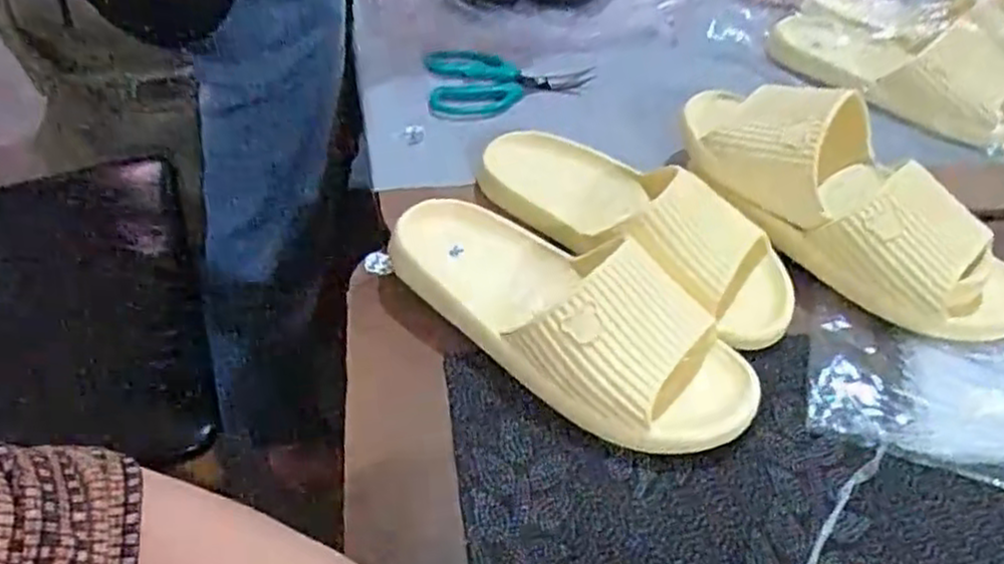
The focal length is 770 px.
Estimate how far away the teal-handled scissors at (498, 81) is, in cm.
69.9
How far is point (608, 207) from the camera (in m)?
0.500
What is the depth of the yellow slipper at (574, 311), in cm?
47.2
